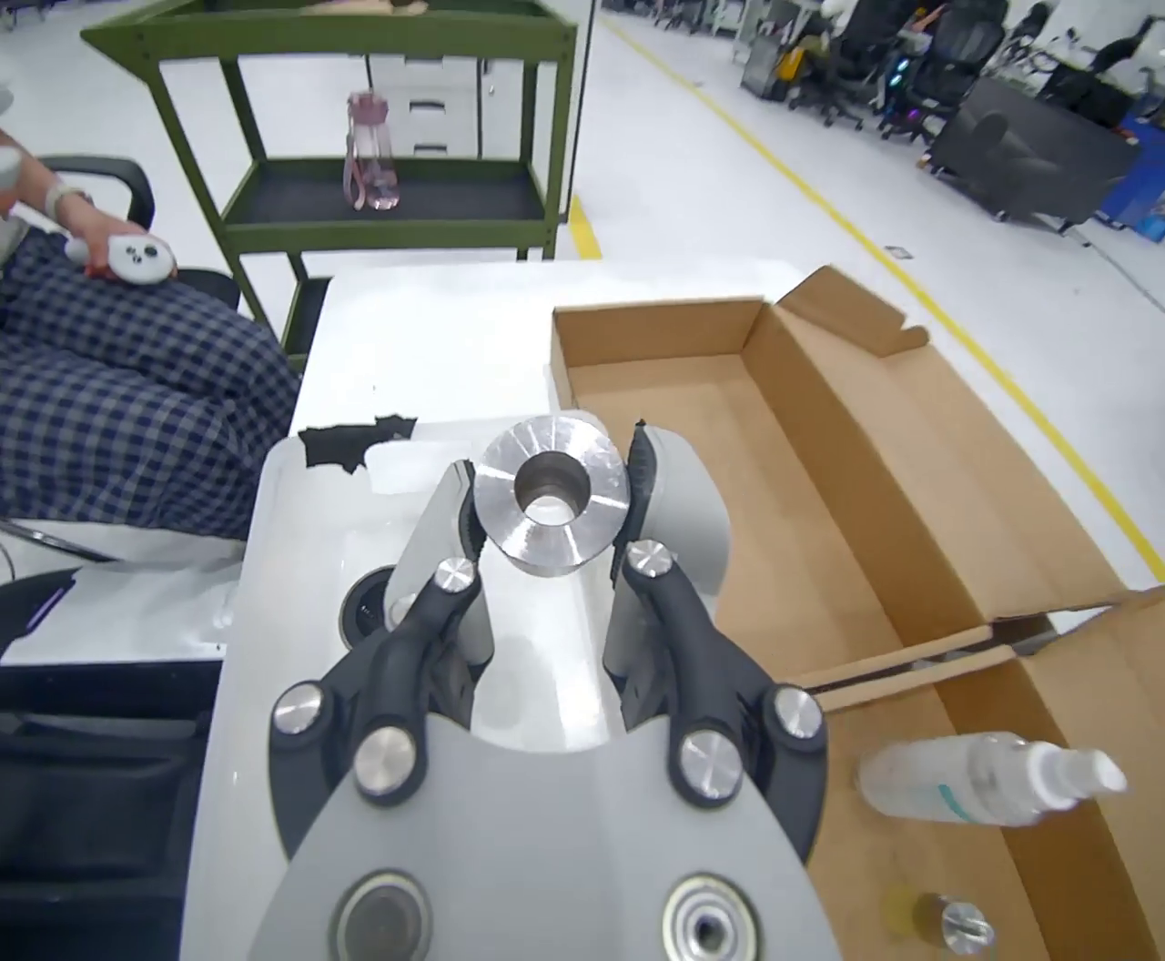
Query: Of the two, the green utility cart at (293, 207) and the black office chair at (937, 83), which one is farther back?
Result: the black office chair
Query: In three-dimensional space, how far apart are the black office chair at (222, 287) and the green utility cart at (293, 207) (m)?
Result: ~0.362 m
